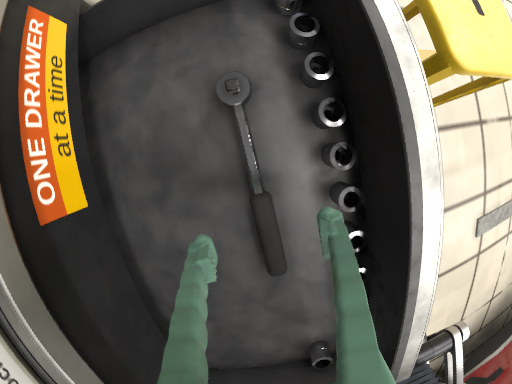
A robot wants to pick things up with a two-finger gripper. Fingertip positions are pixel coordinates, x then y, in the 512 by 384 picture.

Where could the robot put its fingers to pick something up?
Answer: [[240, 181], [271, 173]]

